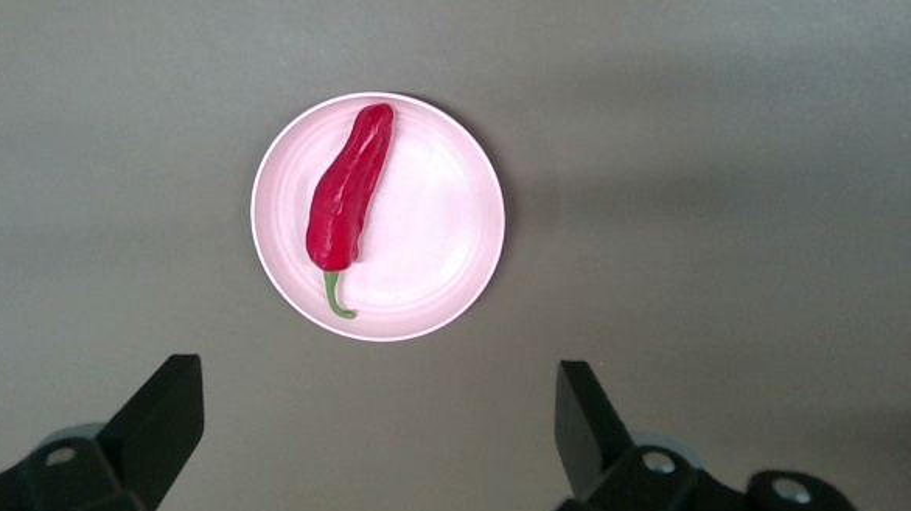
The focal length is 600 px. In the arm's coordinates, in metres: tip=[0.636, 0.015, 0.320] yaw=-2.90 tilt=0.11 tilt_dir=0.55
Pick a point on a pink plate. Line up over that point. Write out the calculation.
Pink plate: pixel (432, 239)
Going straight down, the gripper lands at: (448, 198)
Error right in the picture ≈ -0.012 m
Error up in the picture ≈ -0.034 m
Picture right, in the arm's axes = (cos(yaw), sin(yaw)) = (cos(-2.90), sin(-2.90)) = (-0.971, -0.239)
Picture up, in the arm's axes = (-sin(yaw), cos(yaw)) = (0.239, -0.971)
Move = error right · picture right + error up · picture up = -0.012 · (-0.971, -0.239) + (-0.034) · (0.239, -0.971) = (0.004, 0.036) m
New position = tip + move = (0.636, 0.015) + (0.004, 0.036) = (0.640, 0.051) m
Length of the move = √(0.004² + 0.036²) = 0.036 m
Lined up before the move (within 0.02 m)? 0.036 ≥ 0.02, so no
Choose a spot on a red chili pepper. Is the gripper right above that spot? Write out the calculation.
Red chili pepper: pixel (345, 188)
Going straight down, the gripper lands at: (448, 198)
Error right in the picture ≈ -0.073 m
Error up in the picture ≈ 0.013 m
Picture right, in the arm's axes = (cos(yaw), sin(yaw)) = (cos(-2.90), sin(-2.90)) = (-0.971, -0.239)
Picture up, in the arm's axes = (-sin(yaw), cos(yaw)) = (0.239, -0.971)
Move = error right · picture right + error up · picture up = -0.073 · (-0.971, -0.239) + 0.013 · (0.239, -0.971) = (0.074, 0.005) m
New position = tip + move = (0.636, 0.015) + (0.074, 0.005) = (0.710, 0.020) m
Length of the move = √(0.074² + 0.005²) = 0.074 m
Lined up (within 0.02 m)? 0.074 ≥ 0.02, so no
